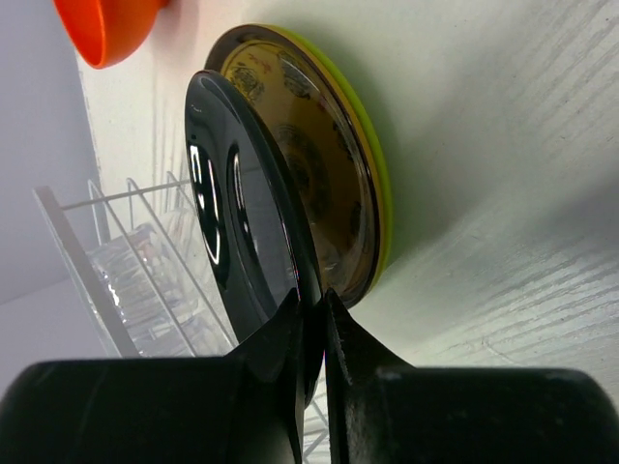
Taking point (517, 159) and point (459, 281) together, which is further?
point (459, 281)

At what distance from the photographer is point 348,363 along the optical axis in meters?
0.077

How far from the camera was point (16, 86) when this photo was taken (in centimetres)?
51.1

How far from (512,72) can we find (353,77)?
0.067m

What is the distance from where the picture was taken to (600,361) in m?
0.127

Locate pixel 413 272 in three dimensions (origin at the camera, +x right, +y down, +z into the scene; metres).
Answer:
(0.045, 0.016, 0.178)

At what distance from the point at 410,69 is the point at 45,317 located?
1075 millimetres

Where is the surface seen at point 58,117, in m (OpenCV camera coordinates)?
(-0.402, -0.187, 0.584)

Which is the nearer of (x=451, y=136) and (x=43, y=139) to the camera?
(x=451, y=136)

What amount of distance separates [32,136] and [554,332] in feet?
2.364

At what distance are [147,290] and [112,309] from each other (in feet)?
0.154

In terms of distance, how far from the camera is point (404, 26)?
5.32 inches

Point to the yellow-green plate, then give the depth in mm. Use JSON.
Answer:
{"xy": [375, 179], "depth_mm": 140}

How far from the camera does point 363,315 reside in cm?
22.5

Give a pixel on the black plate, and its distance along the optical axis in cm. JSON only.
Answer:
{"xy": [242, 222], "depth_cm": 20.0}

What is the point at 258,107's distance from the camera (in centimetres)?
20.3

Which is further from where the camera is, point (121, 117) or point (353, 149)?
point (121, 117)

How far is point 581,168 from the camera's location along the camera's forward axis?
11.0 cm

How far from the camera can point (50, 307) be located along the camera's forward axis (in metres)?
0.932
